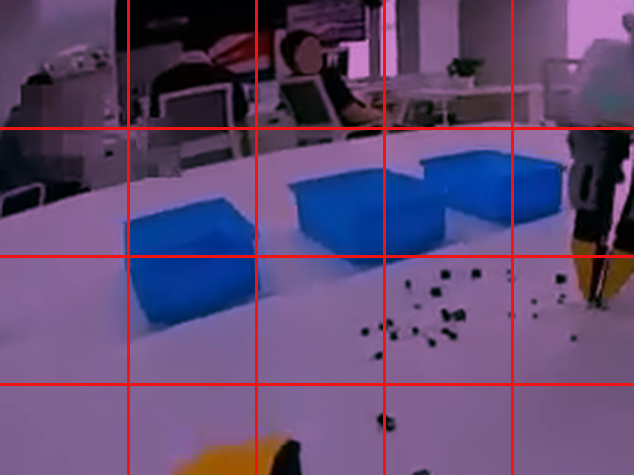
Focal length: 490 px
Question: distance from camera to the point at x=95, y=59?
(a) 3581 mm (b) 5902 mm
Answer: (a)

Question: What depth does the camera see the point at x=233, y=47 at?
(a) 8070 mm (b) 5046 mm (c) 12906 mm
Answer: (b)

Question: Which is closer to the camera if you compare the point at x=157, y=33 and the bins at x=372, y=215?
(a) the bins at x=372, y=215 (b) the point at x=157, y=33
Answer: (a)

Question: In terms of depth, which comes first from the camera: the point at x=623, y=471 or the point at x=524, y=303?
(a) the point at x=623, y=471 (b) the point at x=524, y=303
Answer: (a)

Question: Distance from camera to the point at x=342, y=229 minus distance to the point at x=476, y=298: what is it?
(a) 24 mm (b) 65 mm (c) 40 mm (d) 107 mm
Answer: (d)

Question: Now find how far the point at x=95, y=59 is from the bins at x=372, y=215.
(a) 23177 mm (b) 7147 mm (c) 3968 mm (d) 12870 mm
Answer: (c)

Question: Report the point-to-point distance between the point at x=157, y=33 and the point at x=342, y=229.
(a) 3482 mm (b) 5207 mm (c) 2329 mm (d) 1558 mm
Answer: (b)

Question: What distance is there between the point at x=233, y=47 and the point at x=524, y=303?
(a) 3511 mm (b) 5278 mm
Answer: (b)

